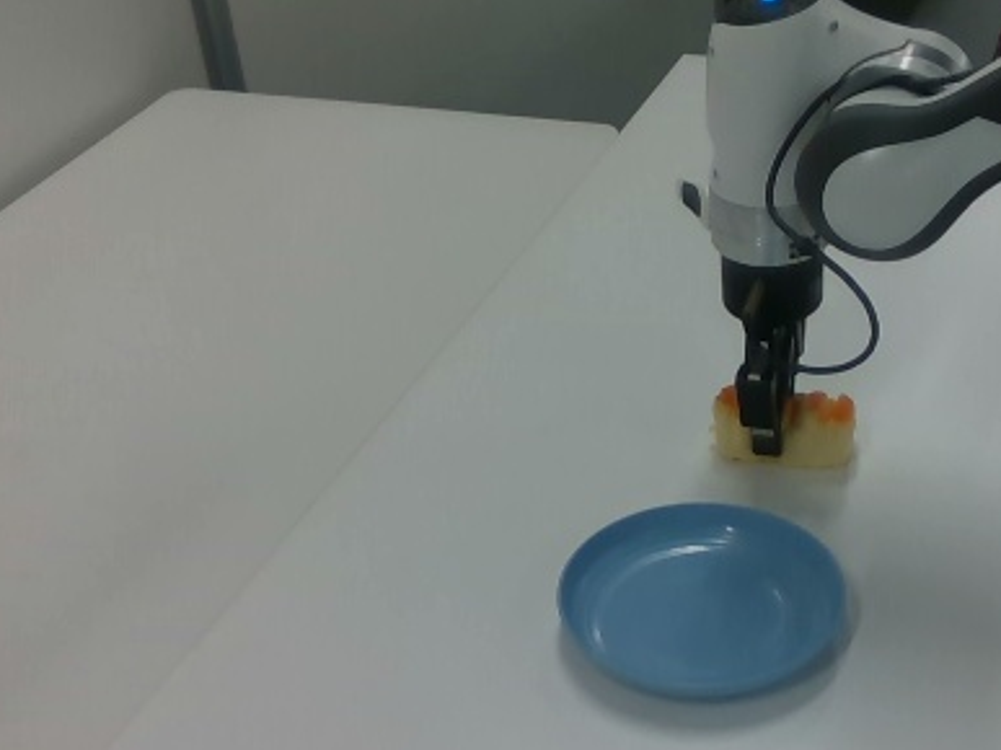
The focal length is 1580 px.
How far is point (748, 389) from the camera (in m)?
1.14
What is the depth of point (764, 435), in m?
1.20
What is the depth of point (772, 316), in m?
1.13
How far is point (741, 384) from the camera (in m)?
1.14
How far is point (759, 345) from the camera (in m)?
1.15
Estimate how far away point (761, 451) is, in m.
1.21
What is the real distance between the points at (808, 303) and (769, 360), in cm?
5.0
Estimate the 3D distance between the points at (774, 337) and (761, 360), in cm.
1.9
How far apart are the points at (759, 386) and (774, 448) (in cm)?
9.3
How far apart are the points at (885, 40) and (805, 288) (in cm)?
18.8
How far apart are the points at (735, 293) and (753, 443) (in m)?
0.14
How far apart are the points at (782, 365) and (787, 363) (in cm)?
0.4
